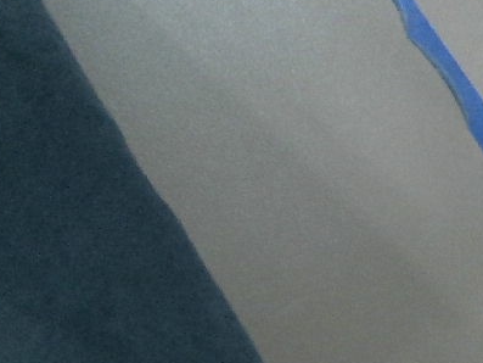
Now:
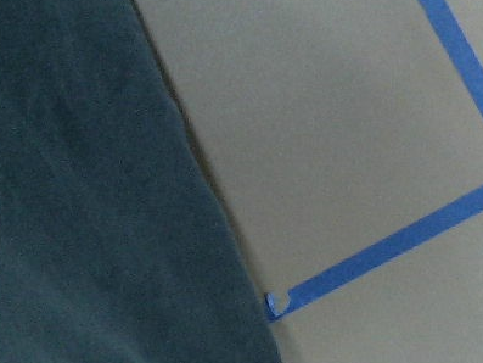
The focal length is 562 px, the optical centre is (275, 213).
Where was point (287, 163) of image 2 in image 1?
[332, 357]
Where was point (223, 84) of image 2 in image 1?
[247, 258]
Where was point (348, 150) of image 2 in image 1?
[410, 339]
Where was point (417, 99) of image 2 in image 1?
out of view
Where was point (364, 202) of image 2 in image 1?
out of view
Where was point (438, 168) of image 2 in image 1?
out of view
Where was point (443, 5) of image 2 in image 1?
out of view
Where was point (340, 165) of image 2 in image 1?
[400, 358]
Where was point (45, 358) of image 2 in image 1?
out of view
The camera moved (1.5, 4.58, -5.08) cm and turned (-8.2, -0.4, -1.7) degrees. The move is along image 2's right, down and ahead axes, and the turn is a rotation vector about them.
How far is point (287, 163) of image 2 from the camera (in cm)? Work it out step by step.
Match in image 1: (332, 357)
Lens distortion: small
Without the rotation = (332, 357) rotated by (8.2, 0.4, 1.7) degrees = (331, 275)
Shift in y = 275 - 163 = 112 px
Pixels from centre = 275 - 213 = 62 px
Depth = (focal length * move down - pixels from centre * move ahead) / shift = (562 * 4.58 - 62 * (-5.08)) / 112 = (2573.96 - (-314.96)) / 112 = 2888.92 / 112 = 25.8 cm
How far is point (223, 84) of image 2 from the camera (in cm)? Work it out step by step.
Match in image 1: (247, 258)
Lens distortion: small
Without the rotation = (247, 258) rotated by (8.2, 0.4, 1.7) degrees = (251, 177)
Shift in y = 177 - 84 = 93 px
Pixels from centre = 177 - 213 = -36 px
Depth = (focal length * move down - pixels from centre * move ahead) / shift = (562 * 4.58 - (-36) * (-5.08)) / 93 = (2573.96 - 182.88) / 93 = 2391.08 / 93 = 25.7 cm
